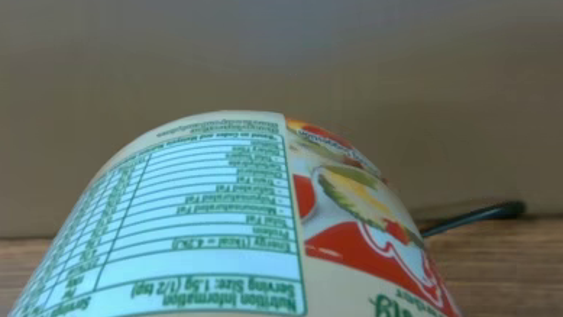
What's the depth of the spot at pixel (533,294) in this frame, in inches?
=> 10.1 inches
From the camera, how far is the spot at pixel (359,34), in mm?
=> 173 millimetres
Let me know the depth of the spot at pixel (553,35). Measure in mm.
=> 175 millimetres
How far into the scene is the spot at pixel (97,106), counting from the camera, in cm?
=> 20.0 centimetres
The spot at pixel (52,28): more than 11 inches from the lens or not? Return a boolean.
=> False
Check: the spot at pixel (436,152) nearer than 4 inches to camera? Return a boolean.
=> False
